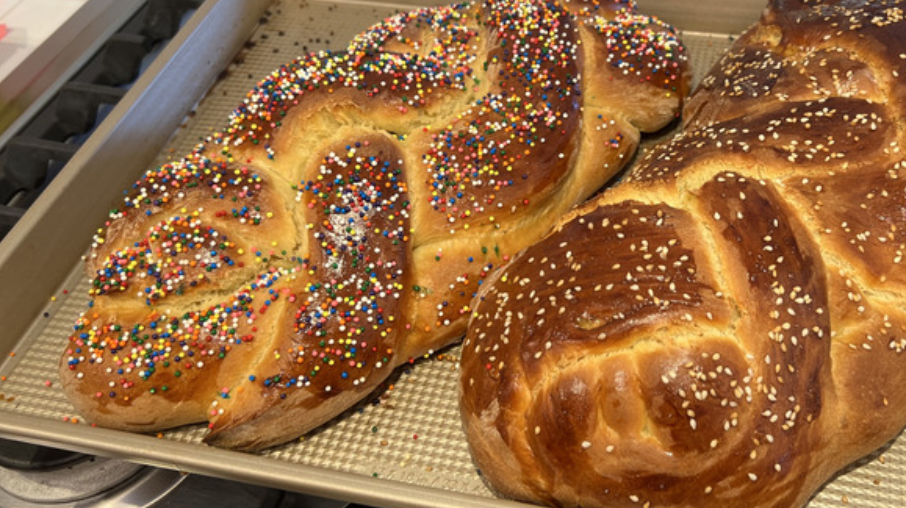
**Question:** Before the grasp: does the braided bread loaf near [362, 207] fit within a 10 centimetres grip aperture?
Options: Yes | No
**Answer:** No

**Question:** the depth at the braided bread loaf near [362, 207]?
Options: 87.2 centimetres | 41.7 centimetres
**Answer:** 41.7 centimetres

